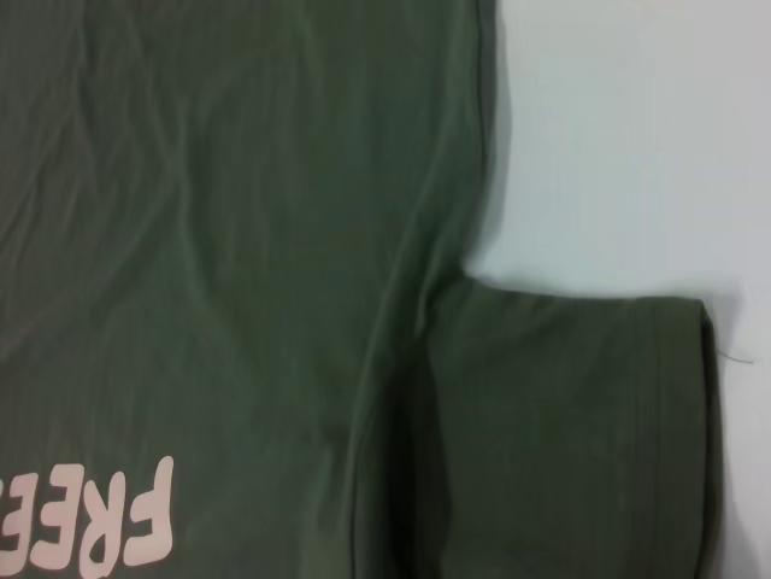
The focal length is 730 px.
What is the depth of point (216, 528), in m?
0.313
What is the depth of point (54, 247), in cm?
47.2
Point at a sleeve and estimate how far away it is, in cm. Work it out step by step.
Position in the image: (566, 415)
Edge pixels: (411, 429), (719, 429)
Apparent size = 719 − 411 = 308 px
True size ≈ 10.4 cm
Depth = focal length × true size / apparent size = 730 × 10.4 / 308 = 24.6 cm
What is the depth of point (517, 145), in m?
0.283
